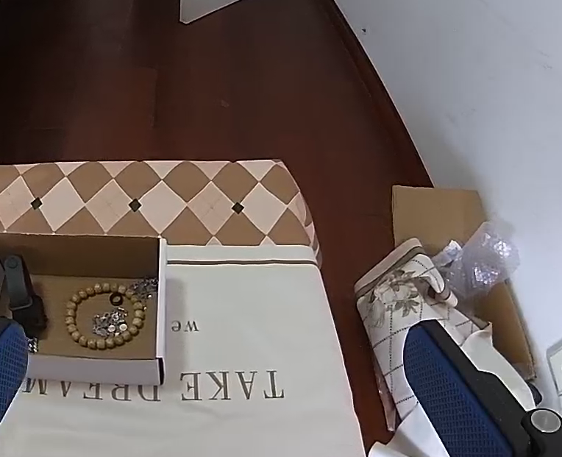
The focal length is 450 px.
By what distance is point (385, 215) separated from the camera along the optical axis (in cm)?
121.1

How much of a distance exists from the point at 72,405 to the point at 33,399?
0.124 ft

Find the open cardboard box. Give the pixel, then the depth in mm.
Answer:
(103,293), 432 mm

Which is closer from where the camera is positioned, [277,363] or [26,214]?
[277,363]

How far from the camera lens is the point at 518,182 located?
0.85 metres

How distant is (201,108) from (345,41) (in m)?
0.74

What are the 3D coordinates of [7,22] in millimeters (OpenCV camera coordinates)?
(-1096, -836, 1463)

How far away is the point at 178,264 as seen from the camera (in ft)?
1.55

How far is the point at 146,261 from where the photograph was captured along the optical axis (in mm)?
431

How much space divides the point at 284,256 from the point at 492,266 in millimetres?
549

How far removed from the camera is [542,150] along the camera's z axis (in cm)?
77.3

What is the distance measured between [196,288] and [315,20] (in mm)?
1690

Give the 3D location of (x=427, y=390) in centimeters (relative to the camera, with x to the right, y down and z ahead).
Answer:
(3.7, 4.0, 10.3)

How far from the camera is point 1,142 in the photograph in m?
1.09

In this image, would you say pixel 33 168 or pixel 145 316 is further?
pixel 33 168

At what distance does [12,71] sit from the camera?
1283 millimetres

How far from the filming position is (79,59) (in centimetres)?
137.8

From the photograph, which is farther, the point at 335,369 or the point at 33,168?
the point at 33,168
